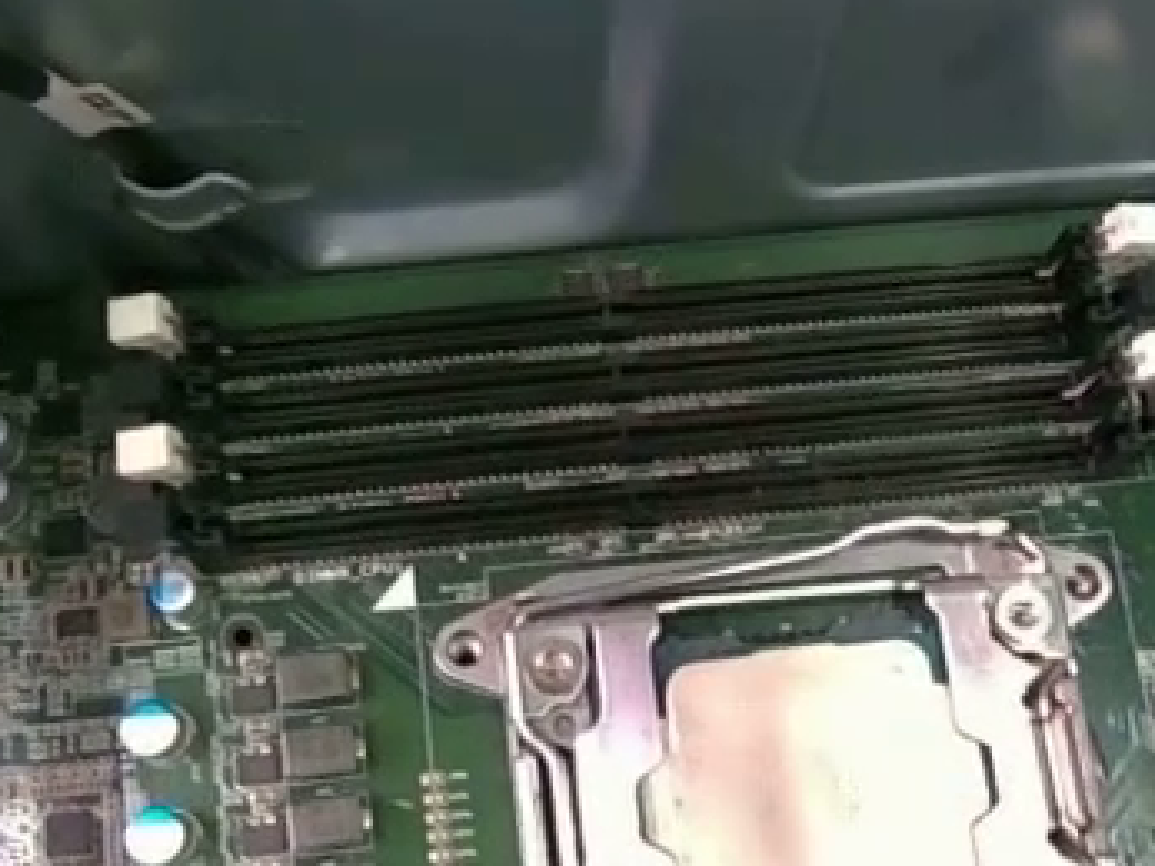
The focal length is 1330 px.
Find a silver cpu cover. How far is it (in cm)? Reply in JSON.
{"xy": [810, 811], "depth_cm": 18.4}
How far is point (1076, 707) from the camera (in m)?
0.191
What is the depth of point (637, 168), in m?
0.195
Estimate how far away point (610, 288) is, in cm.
20.8
